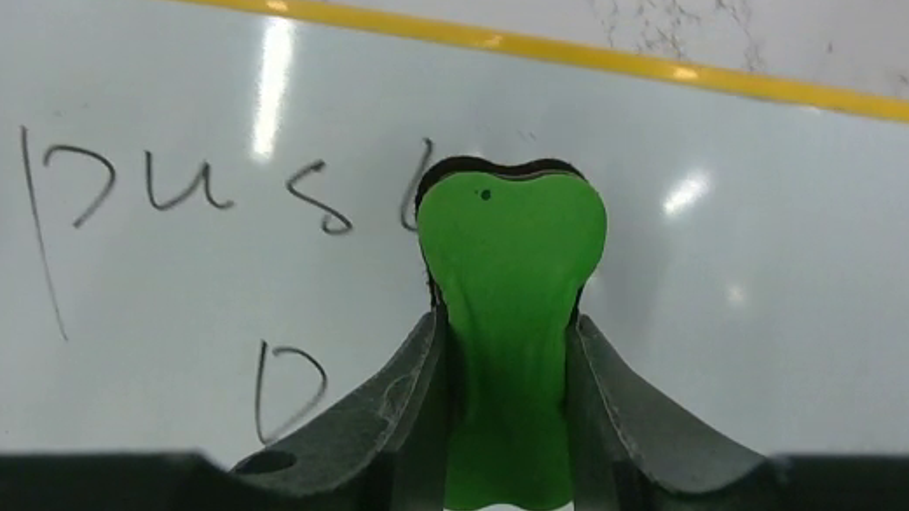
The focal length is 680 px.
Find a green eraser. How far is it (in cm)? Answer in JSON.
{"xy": [510, 234], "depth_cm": 13.1}
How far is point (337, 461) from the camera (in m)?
0.074
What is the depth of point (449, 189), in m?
0.131
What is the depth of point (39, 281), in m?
0.221
